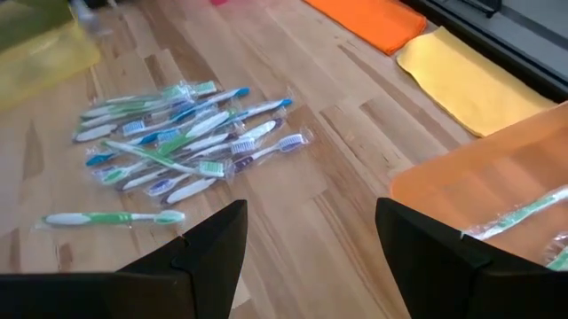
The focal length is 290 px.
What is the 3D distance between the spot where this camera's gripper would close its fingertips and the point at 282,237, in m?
0.204

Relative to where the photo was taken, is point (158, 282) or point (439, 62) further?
point (439, 62)

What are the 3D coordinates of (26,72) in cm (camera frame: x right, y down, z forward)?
(-41.6, -13.8, 44.9)

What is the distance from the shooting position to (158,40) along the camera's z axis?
0.498m

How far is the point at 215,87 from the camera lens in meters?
0.423

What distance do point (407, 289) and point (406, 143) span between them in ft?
0.915

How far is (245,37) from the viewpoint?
1.545 feet

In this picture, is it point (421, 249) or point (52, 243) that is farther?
point (52, 243)

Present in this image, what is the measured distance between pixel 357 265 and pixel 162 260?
9.86 inches

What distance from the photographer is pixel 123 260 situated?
12.26 inches

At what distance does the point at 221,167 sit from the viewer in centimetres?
32.1

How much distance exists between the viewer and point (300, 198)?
32.1 centimetres

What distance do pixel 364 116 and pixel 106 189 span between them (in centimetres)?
33.8

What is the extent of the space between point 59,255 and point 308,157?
0.307 m

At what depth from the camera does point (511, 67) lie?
14.14 inches

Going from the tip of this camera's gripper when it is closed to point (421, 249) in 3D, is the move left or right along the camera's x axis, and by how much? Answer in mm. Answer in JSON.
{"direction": "right", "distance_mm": 25}

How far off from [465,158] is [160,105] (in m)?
0.392

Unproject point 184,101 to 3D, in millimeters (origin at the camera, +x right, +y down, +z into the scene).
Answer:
(-151, -84, 412)

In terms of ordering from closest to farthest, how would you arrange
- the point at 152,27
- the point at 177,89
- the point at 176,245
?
the point at 176,245 → the point at 177,89 → the point at 152,27

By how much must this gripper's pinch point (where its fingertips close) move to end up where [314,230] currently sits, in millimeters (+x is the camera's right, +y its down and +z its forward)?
(16, 56, 192)

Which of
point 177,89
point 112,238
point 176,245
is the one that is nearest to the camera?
point 176,245

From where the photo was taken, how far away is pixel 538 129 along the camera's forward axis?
28.9cm

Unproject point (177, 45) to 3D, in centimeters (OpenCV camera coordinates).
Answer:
(-18.9, -19.4, 48.4)

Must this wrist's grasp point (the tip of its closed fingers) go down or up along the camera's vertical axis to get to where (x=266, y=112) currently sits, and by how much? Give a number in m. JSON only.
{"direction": "up", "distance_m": 0.081}

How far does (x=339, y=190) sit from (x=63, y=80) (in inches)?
19.48

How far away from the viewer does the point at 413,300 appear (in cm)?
8.1
